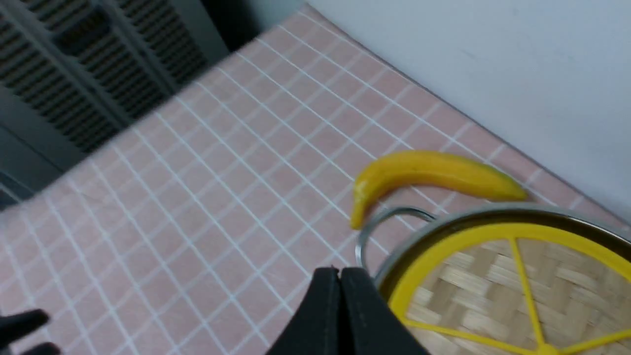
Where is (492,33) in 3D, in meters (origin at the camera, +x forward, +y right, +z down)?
(0.425, 0.158, -0.144)

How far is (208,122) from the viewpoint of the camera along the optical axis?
0.780m

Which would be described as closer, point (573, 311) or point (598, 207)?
point (573, 311)

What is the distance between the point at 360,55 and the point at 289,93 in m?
0.134

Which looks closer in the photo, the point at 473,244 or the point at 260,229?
the point at 473,244

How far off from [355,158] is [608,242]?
0.322 m

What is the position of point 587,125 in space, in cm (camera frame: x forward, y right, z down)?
(41.6, 24.3, -5.5)

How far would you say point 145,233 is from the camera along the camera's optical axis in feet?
2.215

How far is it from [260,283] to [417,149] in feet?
0.883

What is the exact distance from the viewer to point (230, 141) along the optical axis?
0.733 m

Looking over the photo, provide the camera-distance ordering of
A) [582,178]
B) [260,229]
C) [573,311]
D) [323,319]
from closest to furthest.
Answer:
1. [323,319]
2. [573,311]
3. [582,178]
4. [260,229]

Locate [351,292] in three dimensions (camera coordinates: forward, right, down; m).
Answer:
(0.099, 0.006, 0.024)

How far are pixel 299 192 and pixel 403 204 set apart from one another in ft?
0.499

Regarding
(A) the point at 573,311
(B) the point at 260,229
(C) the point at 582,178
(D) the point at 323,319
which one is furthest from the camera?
(B) the point at 260,229

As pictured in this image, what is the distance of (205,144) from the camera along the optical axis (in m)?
0.750

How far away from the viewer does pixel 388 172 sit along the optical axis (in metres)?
0.549

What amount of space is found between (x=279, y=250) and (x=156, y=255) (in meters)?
0.191

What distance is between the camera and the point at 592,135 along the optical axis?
422 mm

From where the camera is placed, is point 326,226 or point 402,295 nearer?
point 402,295

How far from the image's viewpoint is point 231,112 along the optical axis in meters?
0.774

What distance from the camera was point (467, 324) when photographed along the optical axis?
39.3cm

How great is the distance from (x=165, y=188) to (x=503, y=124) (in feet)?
1.668

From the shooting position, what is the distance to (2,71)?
860 millimetres
